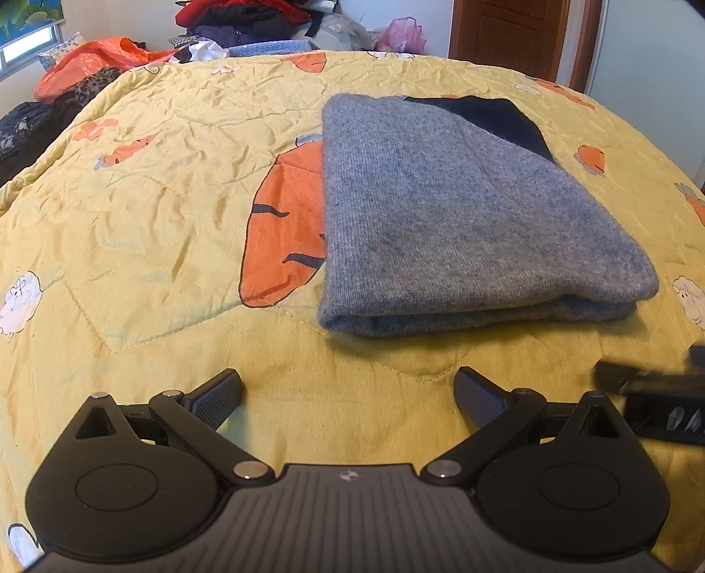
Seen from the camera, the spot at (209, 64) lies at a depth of 55.8 centimeters.
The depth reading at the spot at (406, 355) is 15.5 centimeters.
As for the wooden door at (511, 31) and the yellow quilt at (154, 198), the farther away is the wooden door.
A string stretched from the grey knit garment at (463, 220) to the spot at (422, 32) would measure 220.1 centimeters.
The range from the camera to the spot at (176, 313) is 17.0 centimeters.
